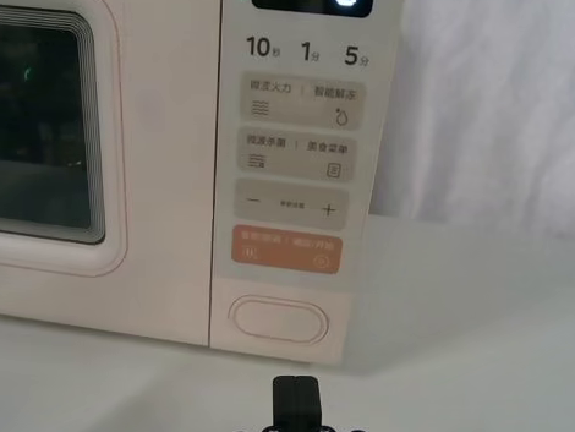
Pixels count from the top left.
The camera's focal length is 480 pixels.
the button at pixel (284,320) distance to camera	279mm
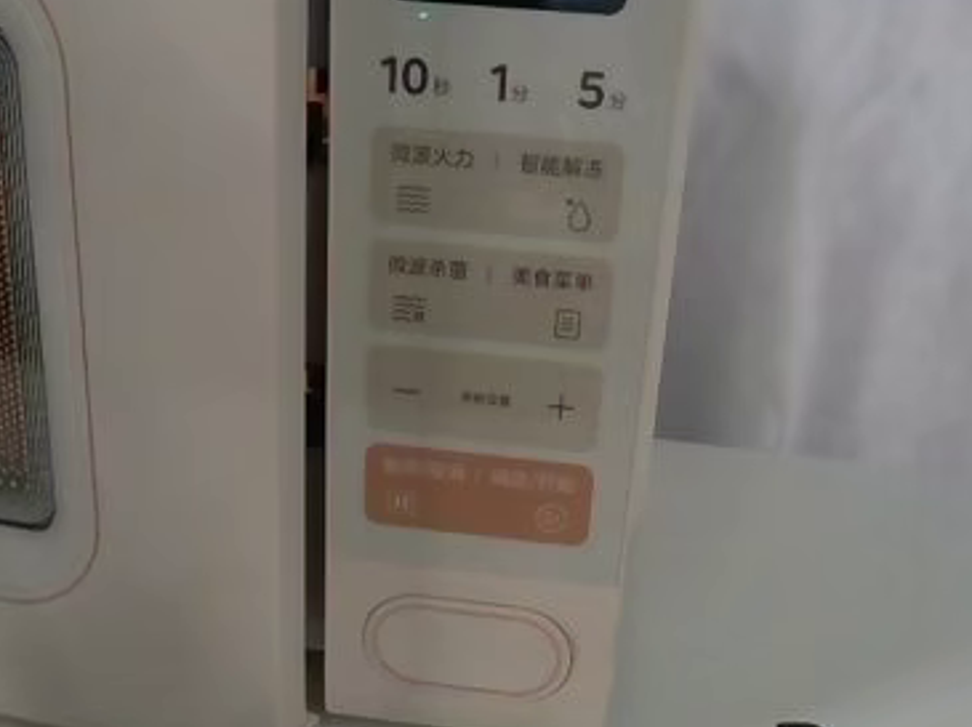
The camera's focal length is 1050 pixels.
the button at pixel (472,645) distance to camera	287mm
